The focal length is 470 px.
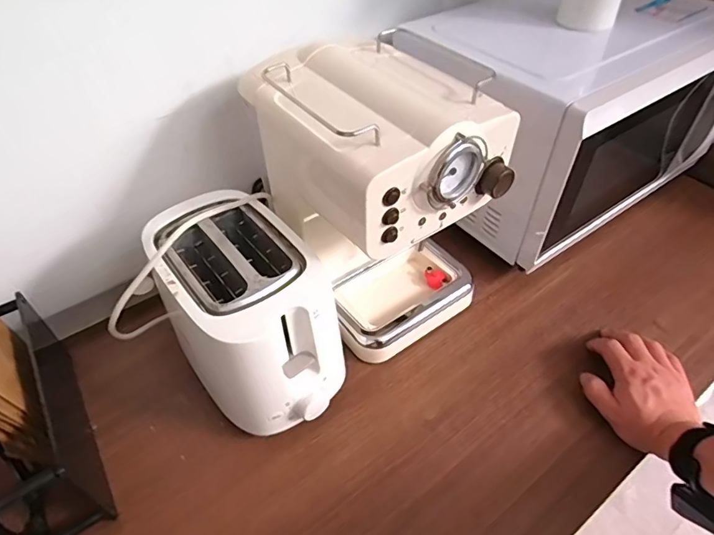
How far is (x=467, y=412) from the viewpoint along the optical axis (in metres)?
0.544

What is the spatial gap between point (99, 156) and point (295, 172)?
278 millimetres

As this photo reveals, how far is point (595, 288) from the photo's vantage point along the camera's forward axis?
0.693 meters

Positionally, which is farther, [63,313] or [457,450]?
[63,313]

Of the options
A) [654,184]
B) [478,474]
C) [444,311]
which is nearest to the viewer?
[478,474]

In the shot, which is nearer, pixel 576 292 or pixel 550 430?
pixel 550 430

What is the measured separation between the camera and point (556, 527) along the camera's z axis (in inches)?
17.79

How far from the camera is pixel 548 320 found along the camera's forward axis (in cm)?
64.0

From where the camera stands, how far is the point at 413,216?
1.494 ft

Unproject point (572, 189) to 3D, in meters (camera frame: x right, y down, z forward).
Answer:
(0.258, -0.094, 0.562)

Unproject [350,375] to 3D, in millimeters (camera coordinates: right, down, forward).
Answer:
(-8, 132, 575)

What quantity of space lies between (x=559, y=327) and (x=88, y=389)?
0.607 m

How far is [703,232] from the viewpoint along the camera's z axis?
0.748 meters

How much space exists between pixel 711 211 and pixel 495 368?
1.653ft

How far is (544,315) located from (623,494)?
89.9 centimetres

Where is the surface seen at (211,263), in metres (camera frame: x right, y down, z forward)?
(-0.159, -0.004, 0.512)

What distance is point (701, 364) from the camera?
0.587 metres

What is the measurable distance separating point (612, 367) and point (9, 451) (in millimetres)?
640

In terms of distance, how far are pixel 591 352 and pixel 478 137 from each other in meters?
0.331

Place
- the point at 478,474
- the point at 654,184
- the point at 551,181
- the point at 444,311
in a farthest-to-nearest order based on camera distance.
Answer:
the point at 654,184, the point at 444,311, the point at 551,181, the point at 478,474

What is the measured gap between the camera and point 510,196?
2.040ft

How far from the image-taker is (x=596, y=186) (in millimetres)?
793

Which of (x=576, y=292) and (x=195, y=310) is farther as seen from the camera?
(x=576, y=292)
